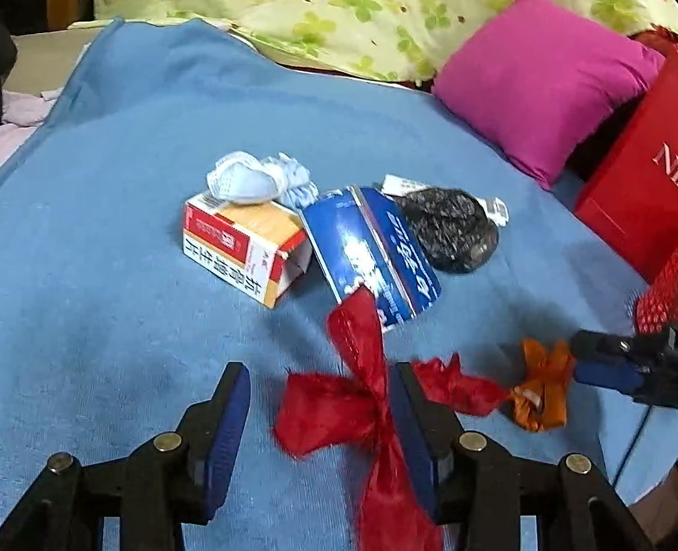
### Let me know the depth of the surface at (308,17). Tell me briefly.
692 mm, roughly.

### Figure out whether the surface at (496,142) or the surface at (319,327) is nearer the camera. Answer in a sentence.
That would be the surface at (319,327).

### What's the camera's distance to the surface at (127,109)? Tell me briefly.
Roughly 404 mm.

